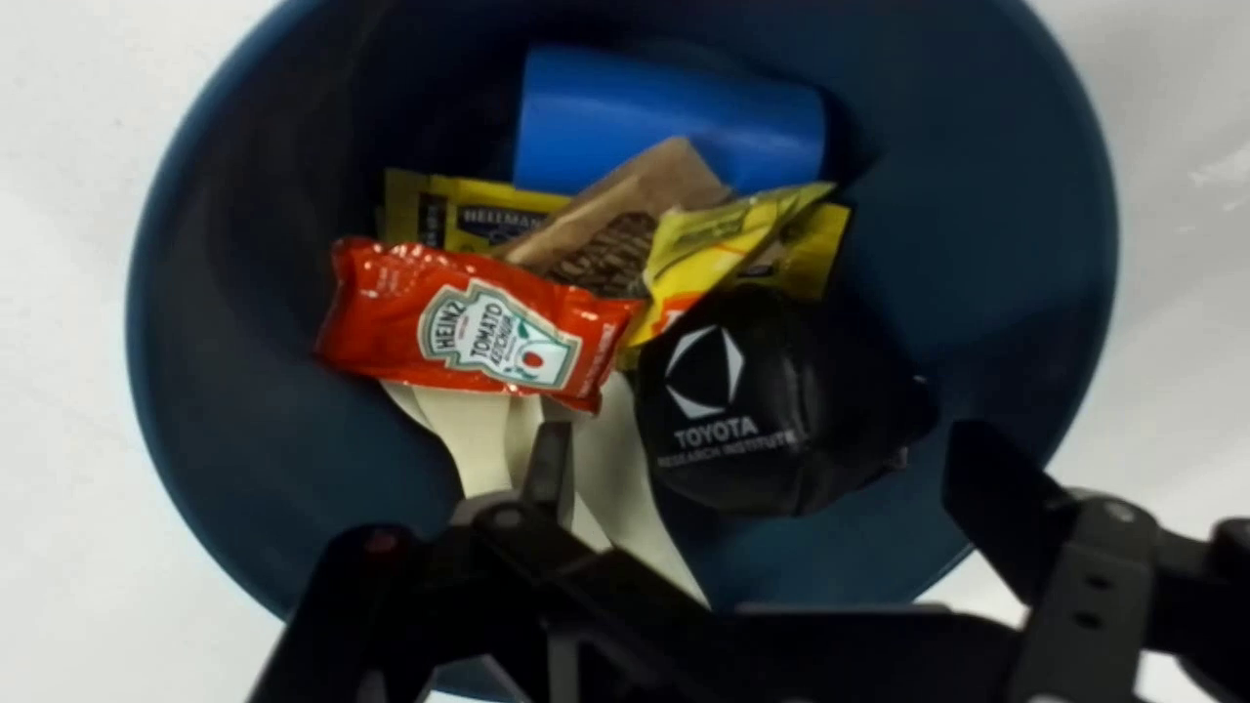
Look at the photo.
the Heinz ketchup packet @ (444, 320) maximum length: 2 inches.
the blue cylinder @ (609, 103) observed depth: 5 inches.
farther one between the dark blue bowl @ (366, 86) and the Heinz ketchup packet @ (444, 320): The Heinz ketchup packet.
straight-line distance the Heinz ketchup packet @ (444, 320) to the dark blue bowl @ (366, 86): 2 inches.
